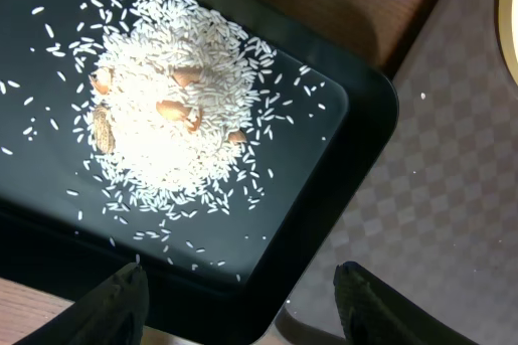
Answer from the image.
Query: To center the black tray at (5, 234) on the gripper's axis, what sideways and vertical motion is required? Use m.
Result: 0.140 meters left, 0.051 meters down
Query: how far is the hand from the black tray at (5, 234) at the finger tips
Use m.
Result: roughly 0.171 meters
